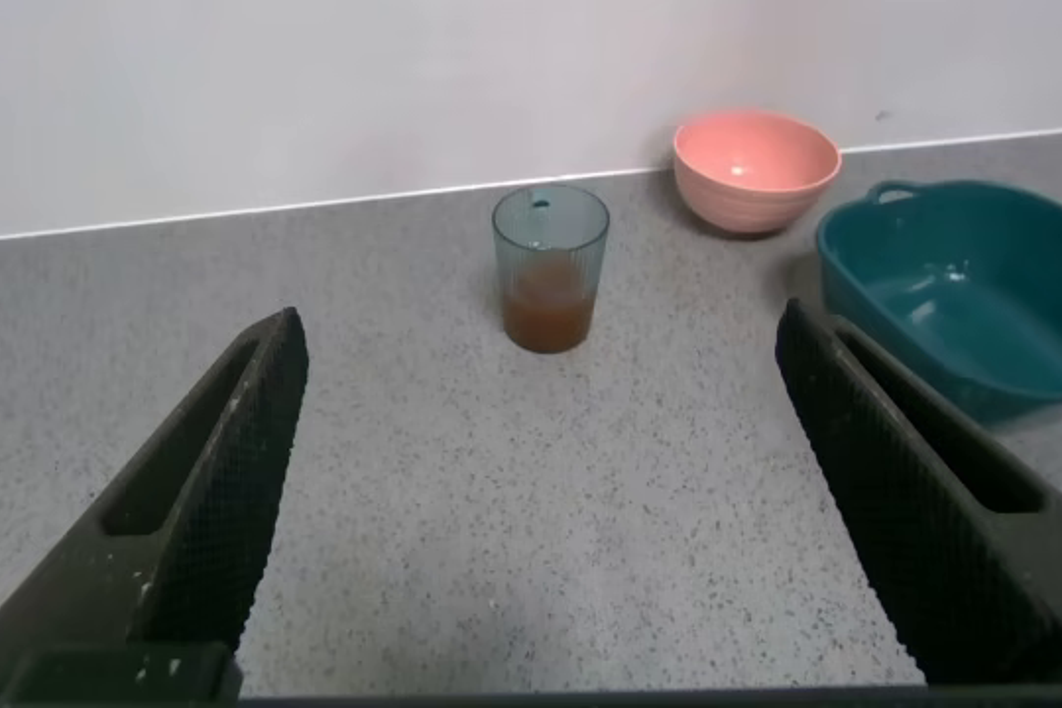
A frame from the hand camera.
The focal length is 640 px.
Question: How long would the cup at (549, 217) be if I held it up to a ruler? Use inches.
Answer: 5.1 inches.

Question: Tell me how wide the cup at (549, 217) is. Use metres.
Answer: 0.074 metres.

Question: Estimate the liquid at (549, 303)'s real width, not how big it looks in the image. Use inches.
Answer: 2.7 inches.

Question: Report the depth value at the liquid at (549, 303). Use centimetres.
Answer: 46.6 centimetres.

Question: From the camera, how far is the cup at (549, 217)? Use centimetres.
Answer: 50.3 centimetres.

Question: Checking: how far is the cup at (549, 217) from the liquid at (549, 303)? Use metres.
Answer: 0.081 metres.

